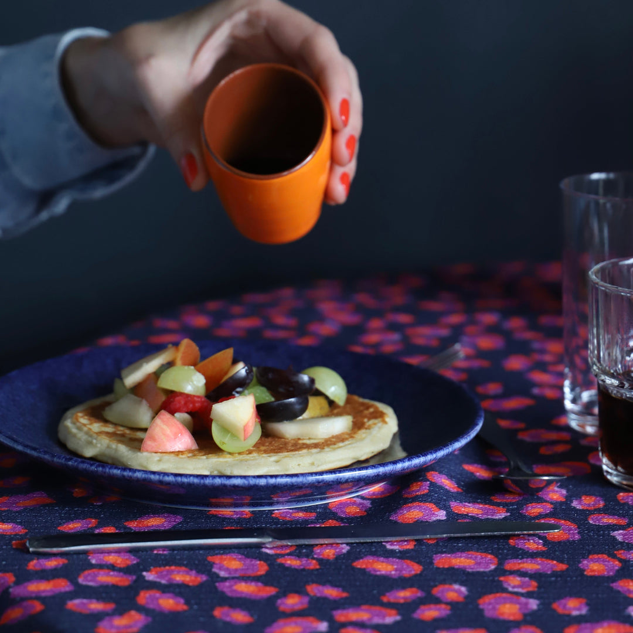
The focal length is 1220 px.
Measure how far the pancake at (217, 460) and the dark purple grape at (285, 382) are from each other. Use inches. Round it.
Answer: 3 inches
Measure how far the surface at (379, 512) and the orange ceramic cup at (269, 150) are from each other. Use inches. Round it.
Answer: 9 inches
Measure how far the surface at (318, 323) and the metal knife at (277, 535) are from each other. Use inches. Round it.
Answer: 14 inches
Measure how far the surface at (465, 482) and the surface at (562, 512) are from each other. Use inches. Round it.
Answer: 2 inches
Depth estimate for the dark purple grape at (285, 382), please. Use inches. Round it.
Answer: 22 inches
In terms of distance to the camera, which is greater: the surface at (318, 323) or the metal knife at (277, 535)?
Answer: the surface at (318, 323)
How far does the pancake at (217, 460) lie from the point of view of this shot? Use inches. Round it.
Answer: 20 inches
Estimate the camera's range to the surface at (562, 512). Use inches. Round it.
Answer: 20 inches
